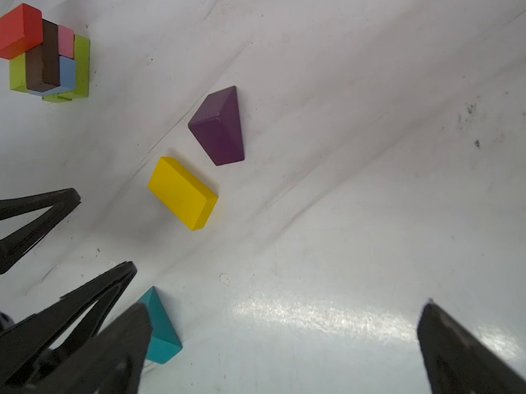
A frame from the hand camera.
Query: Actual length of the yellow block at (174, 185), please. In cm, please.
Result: Around 6.3 cm, longest side.
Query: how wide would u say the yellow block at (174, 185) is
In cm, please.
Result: I'd estimate 3.4 cm.
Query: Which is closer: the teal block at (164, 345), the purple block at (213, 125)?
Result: The nearer one is the purple block.
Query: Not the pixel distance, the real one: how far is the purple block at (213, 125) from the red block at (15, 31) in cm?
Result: The distance is about 22.1 cm.
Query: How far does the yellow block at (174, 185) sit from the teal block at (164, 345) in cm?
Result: roughly 12.8 cm
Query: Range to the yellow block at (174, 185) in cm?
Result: Maybe 23.0 cm.
